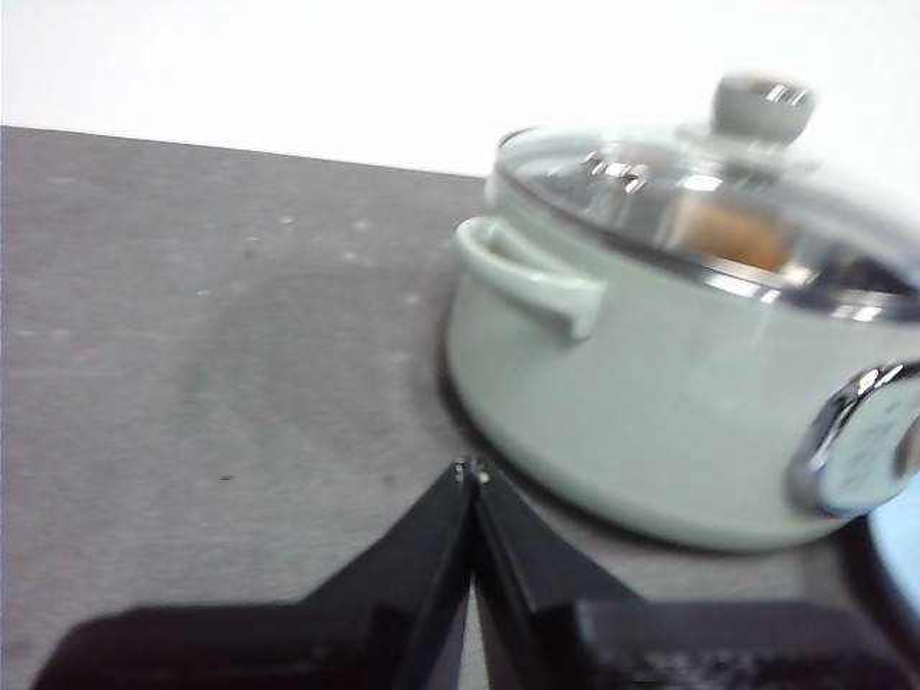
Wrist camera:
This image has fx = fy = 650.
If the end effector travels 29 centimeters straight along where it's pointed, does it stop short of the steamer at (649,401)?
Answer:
no
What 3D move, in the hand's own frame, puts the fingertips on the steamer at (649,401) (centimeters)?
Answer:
7.1 centimeters right / 4.0 centimeters down / 12.0 centimeters forward
